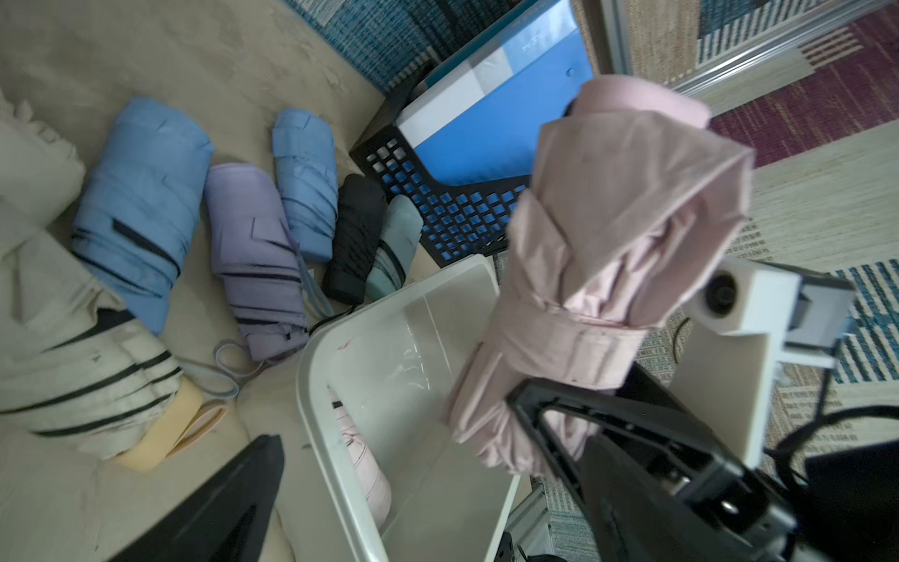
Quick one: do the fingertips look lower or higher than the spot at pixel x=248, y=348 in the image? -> Lower.
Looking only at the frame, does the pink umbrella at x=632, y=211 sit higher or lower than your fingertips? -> Higher.
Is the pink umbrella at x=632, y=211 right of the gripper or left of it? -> Right.
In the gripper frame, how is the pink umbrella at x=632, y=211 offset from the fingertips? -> Right by 6.6 cm, up by 5.8 cm and forward by 4.0 cm.
